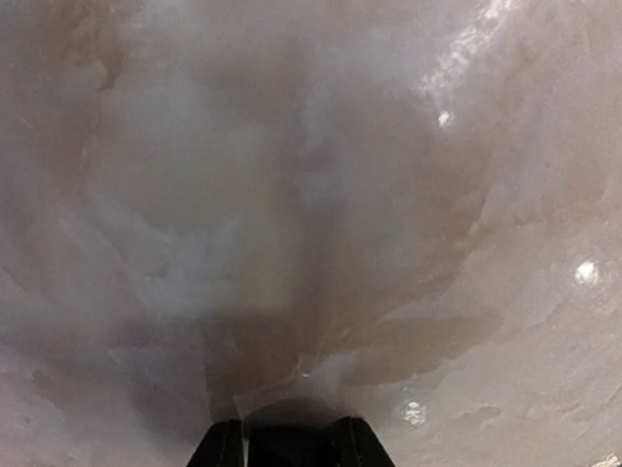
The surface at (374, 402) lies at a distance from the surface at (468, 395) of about 1.9 centimeters.
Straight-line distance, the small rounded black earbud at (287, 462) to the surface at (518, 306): 5.1 centimeters.
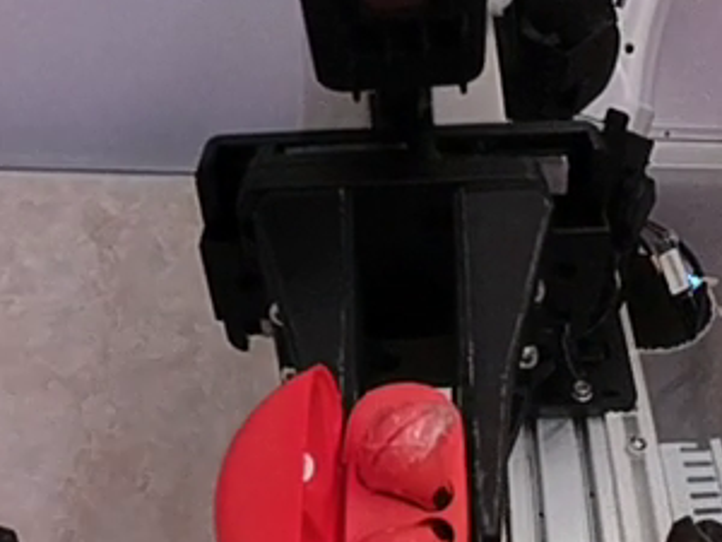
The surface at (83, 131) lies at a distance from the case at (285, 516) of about 69.3 centimeters.
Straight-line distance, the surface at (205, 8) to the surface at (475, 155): 52.9 centimeters.
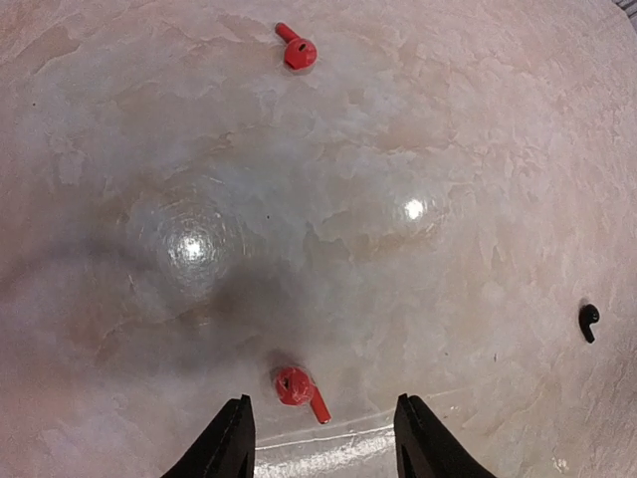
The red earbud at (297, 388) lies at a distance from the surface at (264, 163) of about 9.9 centimeters.
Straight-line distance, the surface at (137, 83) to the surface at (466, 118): 18.4 centimeters.
